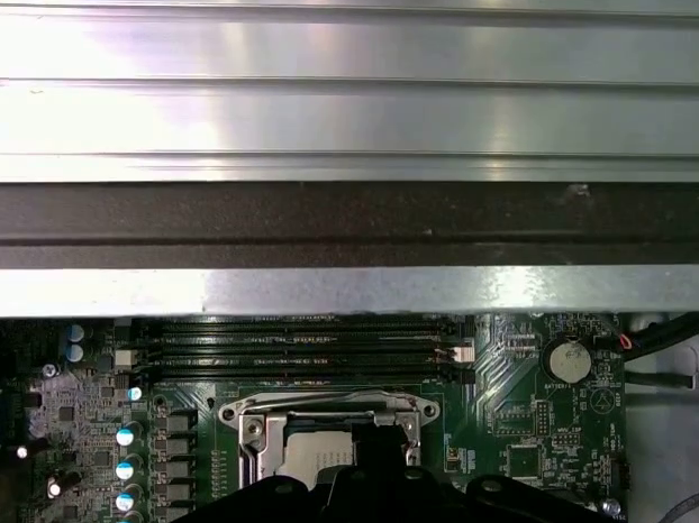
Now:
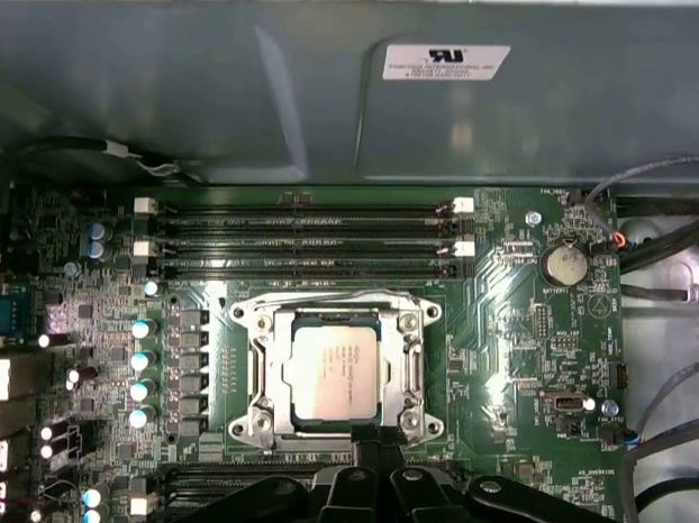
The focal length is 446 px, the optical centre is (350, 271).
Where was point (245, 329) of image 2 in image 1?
[235, 431]
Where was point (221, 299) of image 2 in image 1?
[210, 399]
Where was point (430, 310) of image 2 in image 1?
[428, 408]
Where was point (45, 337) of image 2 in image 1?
[23, 448]
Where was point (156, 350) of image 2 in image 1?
[143, 454]
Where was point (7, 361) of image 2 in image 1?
out of view
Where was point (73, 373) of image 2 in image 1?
[54, 485]
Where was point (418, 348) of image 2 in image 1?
[415, 451]
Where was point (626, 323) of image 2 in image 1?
[629, 414]
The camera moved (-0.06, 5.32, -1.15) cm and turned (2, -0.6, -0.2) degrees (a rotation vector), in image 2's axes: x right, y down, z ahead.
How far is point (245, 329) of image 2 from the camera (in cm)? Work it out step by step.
Match in image 1: (235, 431)
Lens distortion: small
With the camera's turn undone = (235, 431) rotated by (-2, 0.6, 0.2) degrees = (238, 448)
Disparity in y = 448 - 329 = 119 px
Pixels from centre = 448 - 271 = 177 px
Depth = (focal length * move down - pixels from centre * move ahead) / disparity = (446 * 5.32 - 177 * (-1.15)) / 119 = (2372.72 - (-203.55)) / 119 = 2576.27 / 119 = 21.6 cm
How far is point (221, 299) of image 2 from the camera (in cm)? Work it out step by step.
Match in image 1: (210, 399)
Lens distortion: small
With the camera's turn undone = (210, 399) rotated by (-2, 0.6, 0.2) degrees = (213, 415)
Disparity in y = 415 - 299 = 116 px
Pixels from centre = 415 - 271 = 144 px
Depth = (focal length * move down - pixels from centre * move ahead) / disparity = (446 * 5.32 - 144 * (-1.15)) / 116 = (2372.72 - (-165.6)) / 116 = 2538.32 / 116 = 21.9 cm
